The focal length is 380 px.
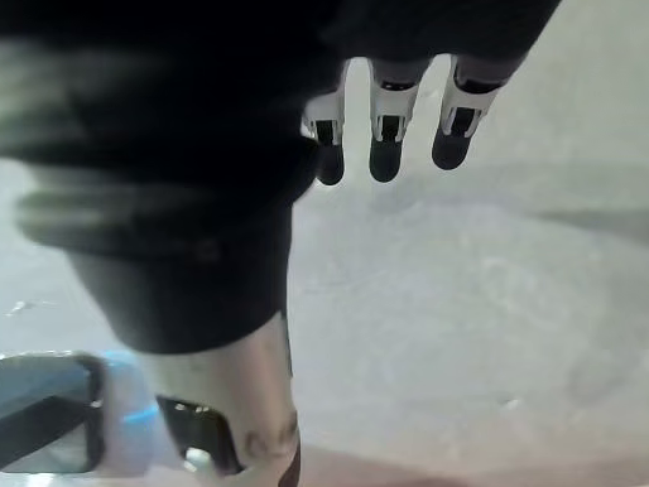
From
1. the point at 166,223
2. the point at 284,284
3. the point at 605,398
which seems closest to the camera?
the point at 166,223

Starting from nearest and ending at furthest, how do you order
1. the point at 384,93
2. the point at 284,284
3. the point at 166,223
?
the point at 166,223 < the point at 284,284 < the point at 384,93

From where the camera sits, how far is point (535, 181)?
186mm

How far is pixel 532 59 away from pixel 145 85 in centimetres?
20.4

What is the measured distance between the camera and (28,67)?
41 mm

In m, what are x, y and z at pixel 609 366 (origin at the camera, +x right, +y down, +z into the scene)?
(0.138, 0.060, 0.178)

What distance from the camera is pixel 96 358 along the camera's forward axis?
203 mm

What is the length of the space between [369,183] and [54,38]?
163 mm

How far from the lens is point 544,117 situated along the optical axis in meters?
0.188

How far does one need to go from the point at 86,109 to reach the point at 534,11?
0.066 m

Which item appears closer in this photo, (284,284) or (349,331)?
(284,284)

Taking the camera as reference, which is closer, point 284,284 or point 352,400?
point 284,284

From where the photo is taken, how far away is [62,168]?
4.7 centimetres

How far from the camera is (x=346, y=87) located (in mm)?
196

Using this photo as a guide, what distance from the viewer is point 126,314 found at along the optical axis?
5.6 centimetres

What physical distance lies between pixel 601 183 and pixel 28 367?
0.309m

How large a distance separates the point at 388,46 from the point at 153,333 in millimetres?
58

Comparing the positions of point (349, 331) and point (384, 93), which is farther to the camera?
point (349, 331)

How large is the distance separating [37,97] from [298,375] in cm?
17.1

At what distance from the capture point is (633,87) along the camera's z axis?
0.184 metres

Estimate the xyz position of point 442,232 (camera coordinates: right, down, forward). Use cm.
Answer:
(5.9, -0.5, 18.9)

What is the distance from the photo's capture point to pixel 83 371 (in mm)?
200

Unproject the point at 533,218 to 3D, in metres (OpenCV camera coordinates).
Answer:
(0.102, -0.012, 0.186)
